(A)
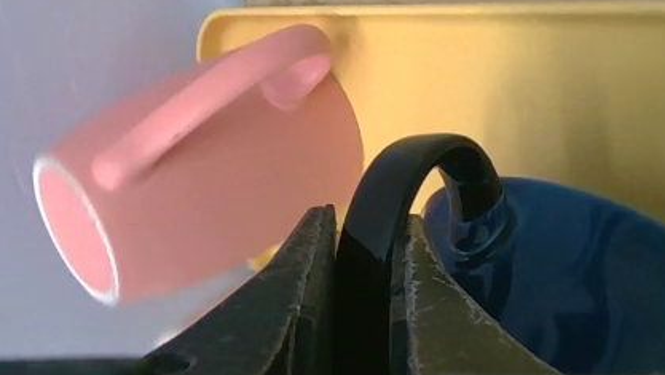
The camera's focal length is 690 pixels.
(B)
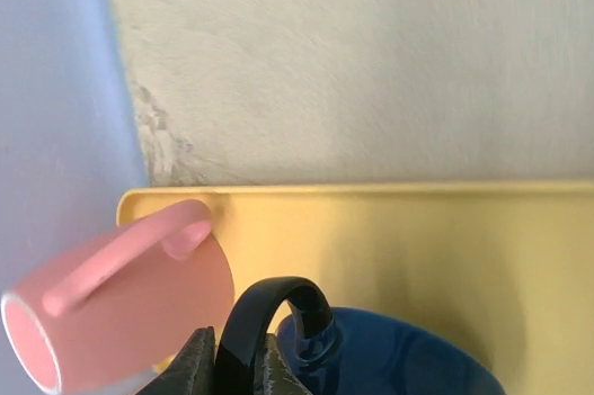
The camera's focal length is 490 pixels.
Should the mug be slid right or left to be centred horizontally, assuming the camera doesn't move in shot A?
Right
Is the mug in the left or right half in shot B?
Left
